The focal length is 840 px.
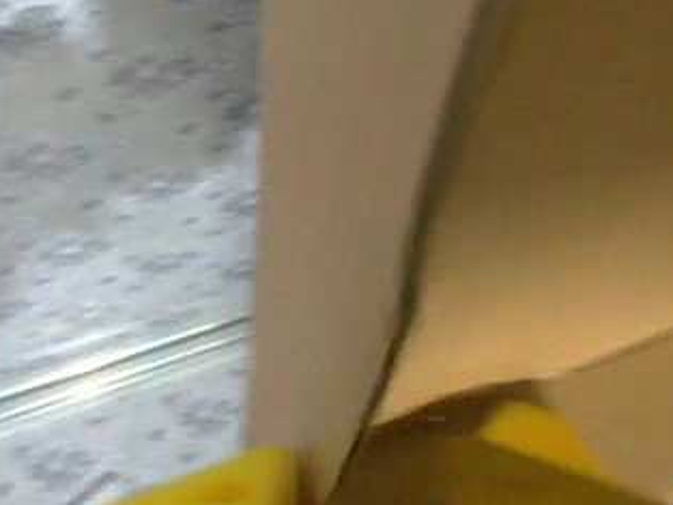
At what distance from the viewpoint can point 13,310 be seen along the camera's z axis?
2.078ft

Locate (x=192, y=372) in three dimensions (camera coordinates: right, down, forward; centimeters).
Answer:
(-13.1, 10.8, 78.6)

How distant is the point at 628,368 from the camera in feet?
0.730

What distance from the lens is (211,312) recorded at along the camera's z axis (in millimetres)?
781

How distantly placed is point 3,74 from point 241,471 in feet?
1.239

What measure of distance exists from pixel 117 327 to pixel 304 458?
66.1cm

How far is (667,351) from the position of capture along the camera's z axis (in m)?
0.225

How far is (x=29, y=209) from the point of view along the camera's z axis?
1.722 ft

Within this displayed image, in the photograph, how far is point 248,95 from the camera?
1.666 feet

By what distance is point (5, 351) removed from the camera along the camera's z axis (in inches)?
27.05

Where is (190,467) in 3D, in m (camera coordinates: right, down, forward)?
(-0.125, 0.184, 0.749)

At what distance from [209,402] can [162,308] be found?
0.337 ft

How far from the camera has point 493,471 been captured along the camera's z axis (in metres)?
0.085

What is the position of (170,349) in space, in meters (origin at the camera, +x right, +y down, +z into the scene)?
(-0.149, 0.086, 0.777)

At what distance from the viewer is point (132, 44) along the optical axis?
428mm
